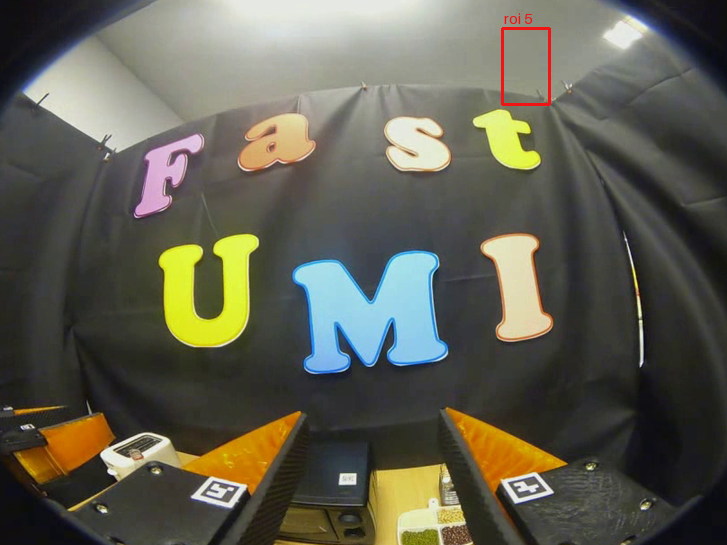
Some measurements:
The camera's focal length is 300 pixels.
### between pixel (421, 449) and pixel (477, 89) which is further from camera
Pixel (477, 89)

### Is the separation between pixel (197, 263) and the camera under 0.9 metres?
Yes

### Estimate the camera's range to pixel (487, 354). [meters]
0.64 metres

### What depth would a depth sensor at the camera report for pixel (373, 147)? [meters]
0.78 metres

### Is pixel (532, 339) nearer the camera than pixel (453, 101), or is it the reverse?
Pixel (532, 339)

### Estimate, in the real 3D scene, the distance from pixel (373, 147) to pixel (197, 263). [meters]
0.63 metres

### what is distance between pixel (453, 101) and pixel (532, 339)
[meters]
0.93 metres

